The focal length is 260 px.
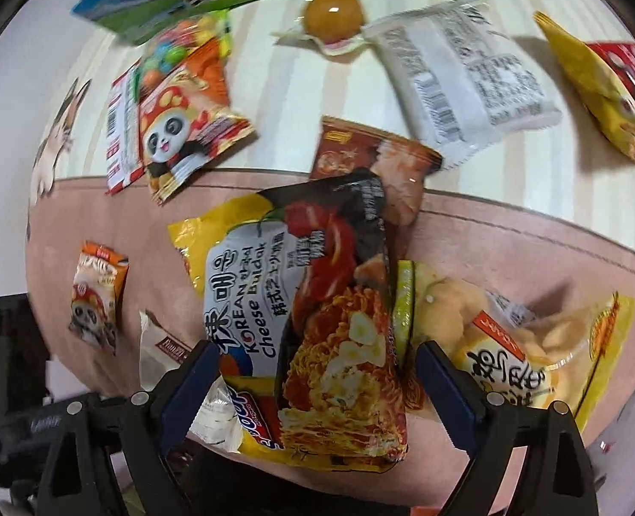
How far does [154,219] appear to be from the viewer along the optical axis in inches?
6.10

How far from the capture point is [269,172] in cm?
13.2

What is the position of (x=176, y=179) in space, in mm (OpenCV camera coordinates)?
(-89, -51, 144)

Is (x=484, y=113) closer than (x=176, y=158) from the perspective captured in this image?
Yes

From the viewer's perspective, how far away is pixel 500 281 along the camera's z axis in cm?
9.6

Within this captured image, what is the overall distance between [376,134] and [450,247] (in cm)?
6.1

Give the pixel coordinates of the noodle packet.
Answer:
[314, 322]

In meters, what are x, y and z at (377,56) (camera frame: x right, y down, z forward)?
(0.033, -0.110, 0.110)

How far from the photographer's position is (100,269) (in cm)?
17.0

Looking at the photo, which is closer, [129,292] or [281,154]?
[281,154]

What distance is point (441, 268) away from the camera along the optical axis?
0.105 meters

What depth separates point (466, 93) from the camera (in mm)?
91

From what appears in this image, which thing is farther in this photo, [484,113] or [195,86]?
[195,86]

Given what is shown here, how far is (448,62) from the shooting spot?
0.089 metres

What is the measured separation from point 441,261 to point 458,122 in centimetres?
6.6

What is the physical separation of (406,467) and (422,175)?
168 millimetres

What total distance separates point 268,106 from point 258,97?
11mm

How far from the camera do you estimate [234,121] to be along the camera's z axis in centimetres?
13.4
